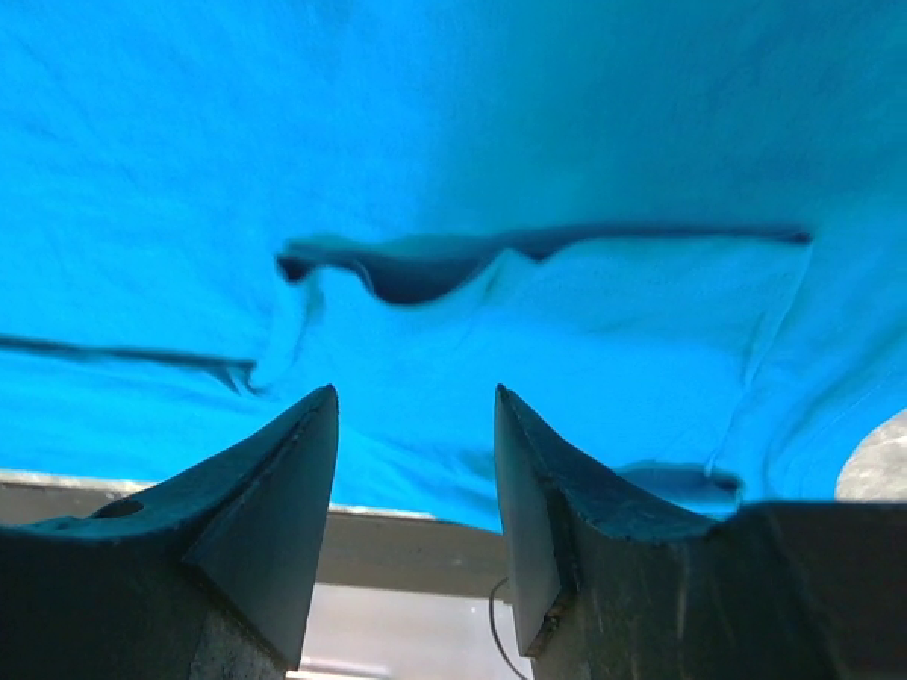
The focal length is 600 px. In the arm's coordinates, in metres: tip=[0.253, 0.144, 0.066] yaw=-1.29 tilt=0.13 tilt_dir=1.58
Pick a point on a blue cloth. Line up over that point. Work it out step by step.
Blue cloth: pixel (152, 129)
Spot straight below the gripper: (439, 260)
Gap right in the picture ≈ -0.078 m
Gap up in the picture ≈ 0.041 m
Picture right, in the arm's axes = (cos(yaw), sin(yaw)) = (cos(-1.29), sin(-1.29)) = (0.277, -0.961)
Picture up, in the arm's axes = (-sin(yaw), cos(yaw)) = (0.961, 0.277)
Move = gap right · picture right + gap up · picture up = -0.078 · (0.277, -0.961) + 0.041 · (0.961, 0.277) = (0.018, 0.086) m
Target = tip + move = (0.253, 0.144) + (0.018, 0.086) = (0.271, 0.230) m
Distance to move = √(0.018² + 0.086²) = 0.088 m
Lined up already (within 0.02 m)? 0.088 ≥ 0.02, so no
